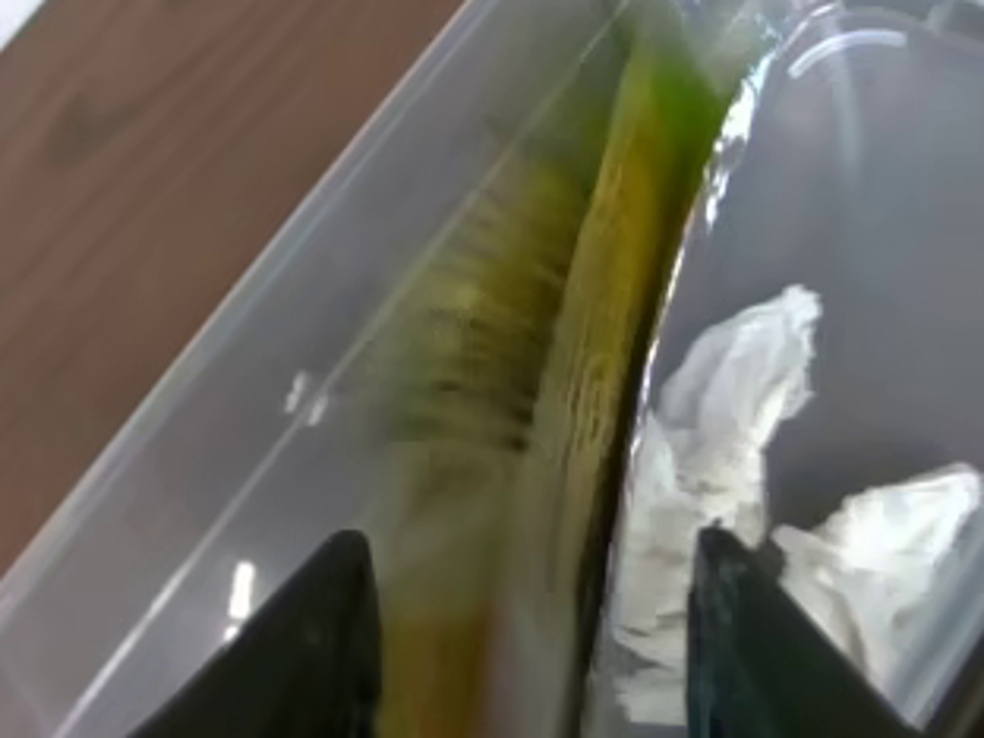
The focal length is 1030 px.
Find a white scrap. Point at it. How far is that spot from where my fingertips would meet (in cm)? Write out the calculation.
Where the fingertips would meet: at (518, 623), depth ≈ 9.5 cm
White scrap: at (736, 392), depth ≈ 23.9 cm
Forward = object depth − fingertip depth = 23.9 − 9.5 = 14.4 cm
Right of the fingertips ≈ 5.1 cm
Down from the fingertips ≈ -0.1 cm
Distance = √(forward² + right² + down²) = √(14.4² + 5.1² + (-0.1)²) = 15.3 cm
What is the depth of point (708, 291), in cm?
26.6
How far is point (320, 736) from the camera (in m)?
0.07
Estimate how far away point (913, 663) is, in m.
0.19
